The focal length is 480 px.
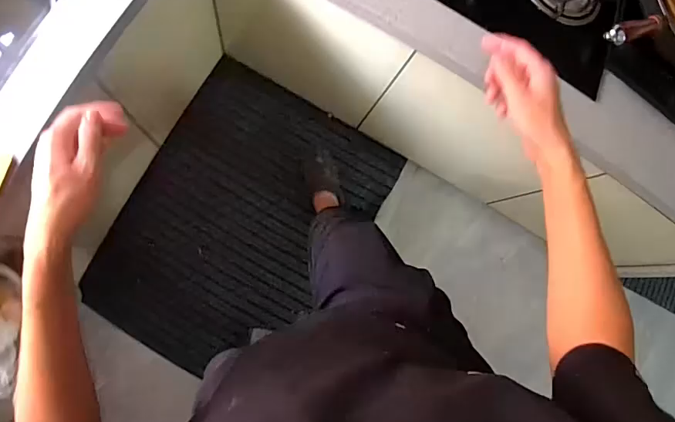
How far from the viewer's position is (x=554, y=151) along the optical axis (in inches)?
17.59

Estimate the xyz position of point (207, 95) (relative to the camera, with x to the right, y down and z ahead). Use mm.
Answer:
(-415, -362, 1444)

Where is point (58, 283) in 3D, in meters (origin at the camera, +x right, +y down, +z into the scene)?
(-0.236, 0.072, 0.357)

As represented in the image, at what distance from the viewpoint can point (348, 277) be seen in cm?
75.9

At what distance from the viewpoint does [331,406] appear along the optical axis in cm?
32.6

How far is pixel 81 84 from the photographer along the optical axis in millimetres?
735

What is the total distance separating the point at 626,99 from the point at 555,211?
570 millimetres

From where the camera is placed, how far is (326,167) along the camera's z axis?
146.7cm

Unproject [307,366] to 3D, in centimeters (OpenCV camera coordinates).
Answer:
(-2.4, 13.7, 40.1)

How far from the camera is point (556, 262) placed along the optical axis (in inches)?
18.11

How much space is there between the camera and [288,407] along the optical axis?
346 millimetres

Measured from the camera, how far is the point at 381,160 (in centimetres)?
154.3

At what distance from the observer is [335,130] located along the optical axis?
149.8cm
